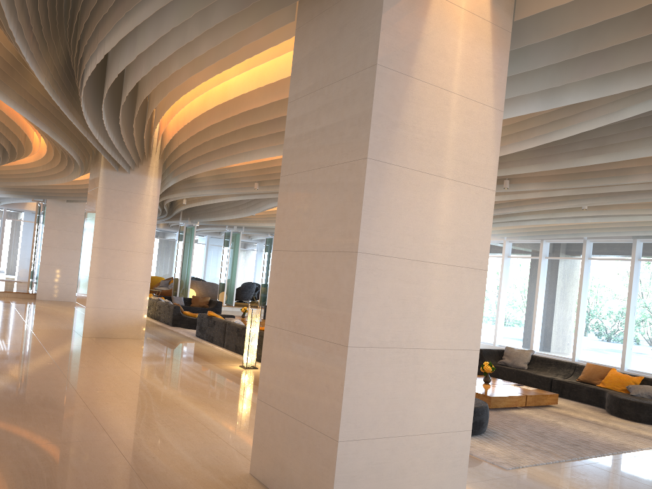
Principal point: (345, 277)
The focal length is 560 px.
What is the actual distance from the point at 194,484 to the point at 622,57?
15.6 feet

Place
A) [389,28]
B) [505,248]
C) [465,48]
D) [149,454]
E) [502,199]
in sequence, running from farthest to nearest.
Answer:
[505,248] → [502,199] → [149,454] → [465,48] → [389,28]

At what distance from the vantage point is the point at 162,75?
21.3 feet

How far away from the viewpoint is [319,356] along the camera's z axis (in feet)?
13.1

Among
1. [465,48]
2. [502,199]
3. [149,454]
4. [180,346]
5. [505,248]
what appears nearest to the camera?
[465,48]

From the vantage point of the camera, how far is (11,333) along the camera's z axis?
11.1 m

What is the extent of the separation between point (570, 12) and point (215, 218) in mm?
18090

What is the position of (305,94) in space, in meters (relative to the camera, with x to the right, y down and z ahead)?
(-0.32, -1.46, 4.52)

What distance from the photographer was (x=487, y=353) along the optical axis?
11.8m

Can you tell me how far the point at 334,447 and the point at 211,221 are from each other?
20.2 metres

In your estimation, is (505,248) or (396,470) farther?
(505,248)

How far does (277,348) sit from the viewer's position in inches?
178

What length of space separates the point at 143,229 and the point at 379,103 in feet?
31.7

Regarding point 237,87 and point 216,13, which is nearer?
point 216,13

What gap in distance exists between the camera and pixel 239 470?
188 inches

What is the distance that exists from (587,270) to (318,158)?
12984mm

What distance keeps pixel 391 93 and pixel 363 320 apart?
60.6 inches

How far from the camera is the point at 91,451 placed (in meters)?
4.85

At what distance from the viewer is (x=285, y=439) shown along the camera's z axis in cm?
428

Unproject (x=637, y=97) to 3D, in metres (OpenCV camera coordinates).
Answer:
(2.69, -1.66, 5.21)

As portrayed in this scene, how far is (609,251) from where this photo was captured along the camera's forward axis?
1491cm

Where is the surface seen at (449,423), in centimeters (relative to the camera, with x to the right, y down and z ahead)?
(78, 110, 425)

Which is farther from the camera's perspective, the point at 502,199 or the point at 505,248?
the point at 505,248
